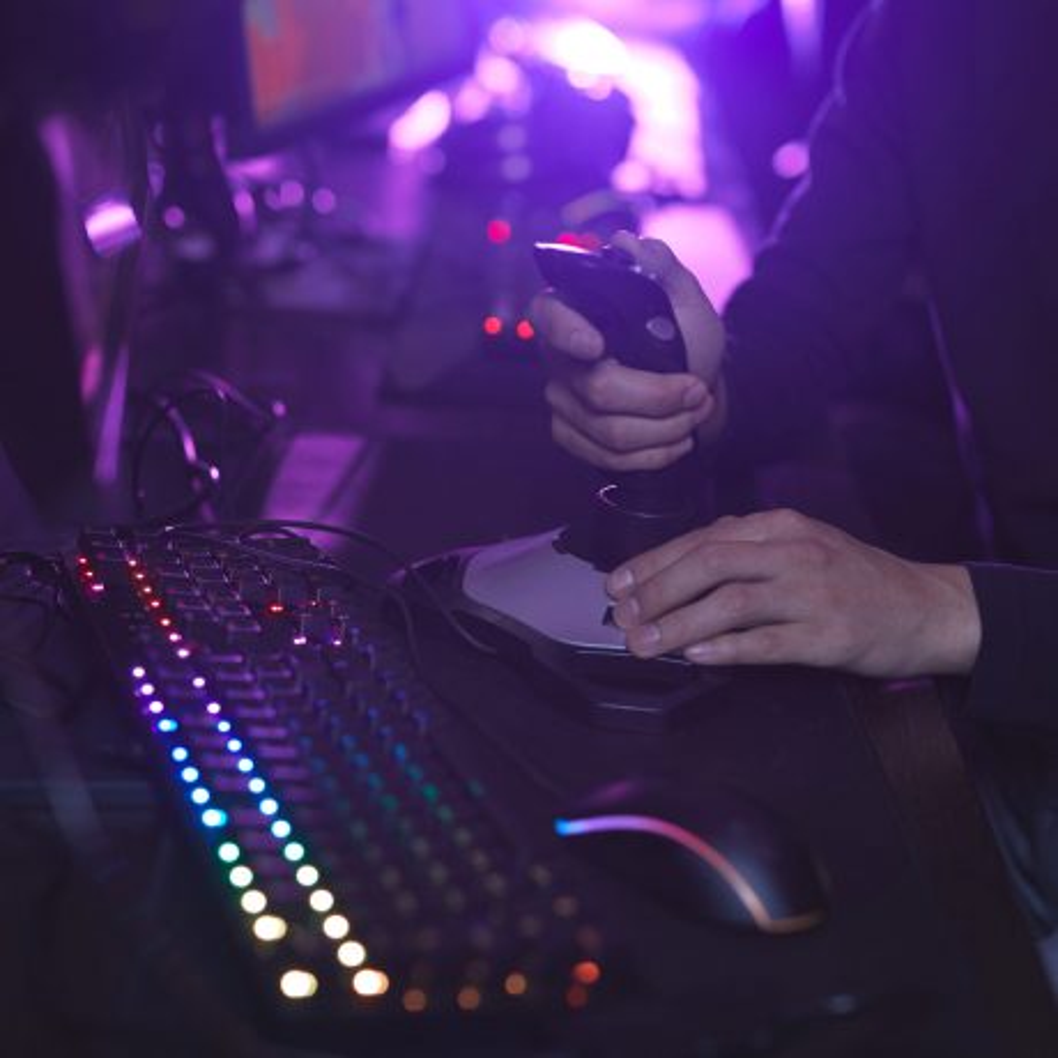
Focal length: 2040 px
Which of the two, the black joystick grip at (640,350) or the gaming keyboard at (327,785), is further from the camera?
the black joystick grip
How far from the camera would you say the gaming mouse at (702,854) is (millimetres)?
919 mm
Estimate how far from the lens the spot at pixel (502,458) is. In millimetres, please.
1493 mm
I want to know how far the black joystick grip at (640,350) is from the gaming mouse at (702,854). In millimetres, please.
345 mm
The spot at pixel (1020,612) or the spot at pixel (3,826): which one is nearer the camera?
the spot at pixel (3,826)
